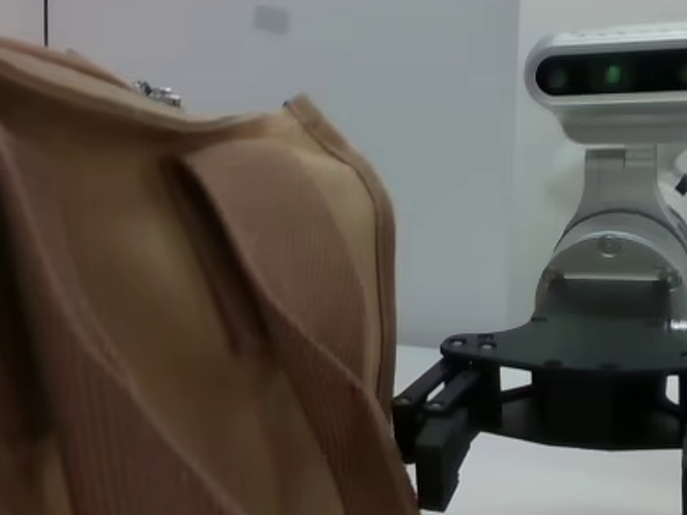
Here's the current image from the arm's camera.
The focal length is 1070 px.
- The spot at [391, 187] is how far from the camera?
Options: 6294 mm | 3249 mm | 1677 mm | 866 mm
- 866 mm
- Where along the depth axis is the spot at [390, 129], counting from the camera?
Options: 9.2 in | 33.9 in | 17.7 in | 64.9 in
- 33.9 in
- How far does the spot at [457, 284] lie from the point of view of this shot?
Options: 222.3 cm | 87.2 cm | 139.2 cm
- 87.2 cm
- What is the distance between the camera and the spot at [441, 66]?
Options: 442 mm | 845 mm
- 845 mm
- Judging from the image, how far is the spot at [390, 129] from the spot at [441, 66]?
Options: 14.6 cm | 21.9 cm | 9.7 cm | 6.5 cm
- 6.5 cm
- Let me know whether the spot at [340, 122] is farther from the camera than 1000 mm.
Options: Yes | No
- No
